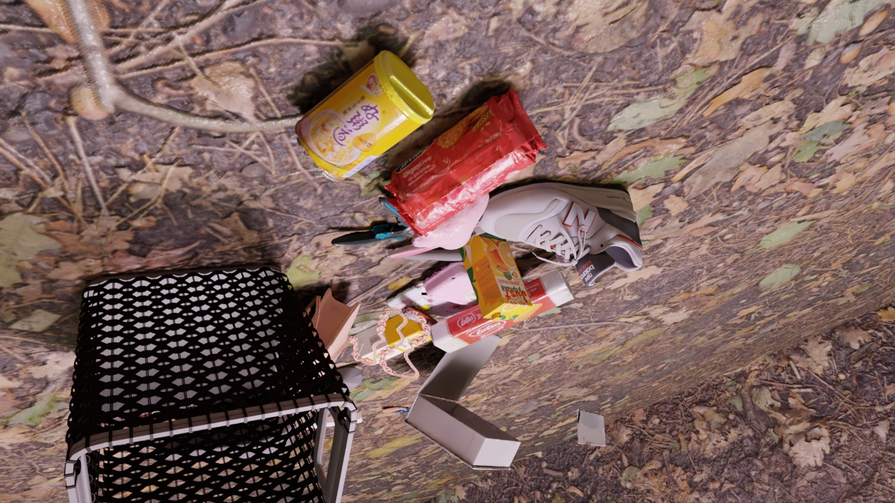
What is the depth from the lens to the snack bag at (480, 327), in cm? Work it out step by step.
Edge pixels: (433, 343), (566, 283)
Physical size across the view ≈ 22.5 cm
Size in pixels = sqrt((566 - 433)^2 + (343 - 283)^2) = 146 px
Focal length ≈ 640 px
Distance = focal length * physical size / size in pixels = 640 * 22.5 / 146 = 98.6 cm
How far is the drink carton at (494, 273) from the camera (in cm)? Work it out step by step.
Edge pixels: (476, 235), (512, 320)
Physical size across the view ≈ 12.3 cm
Size in pixels = sqrt((512 - 476)^2 + (320 - 235)^2) = 92 px
Distance = focal length * physical size / size in pixels = 640 * 12.3 / 92 = 85.6 cm
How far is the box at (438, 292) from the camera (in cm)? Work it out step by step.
Edge pixels: (388, 305), (464, 267)
Physical size across the view ≈ 13.2 cm
Size in pixels = sqrt((464 - 388)^2 + (305 - 267)^2) = 85 px
Distance = focal length * physical size / size in pixels = 640 * 13.2 / 85 = 99.4 cm
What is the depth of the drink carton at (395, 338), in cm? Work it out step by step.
Edge pixels: (353, 354), (428, 325)
Physical size across the view ≈ 13.2 cm
Size in pixels = sqrt((428 - 353)^2 + (354 - 325)^2) = 80 px
Distance = focal length * physical size / size in pixels = 640 * 13.2 / 80 = 105.6 cm
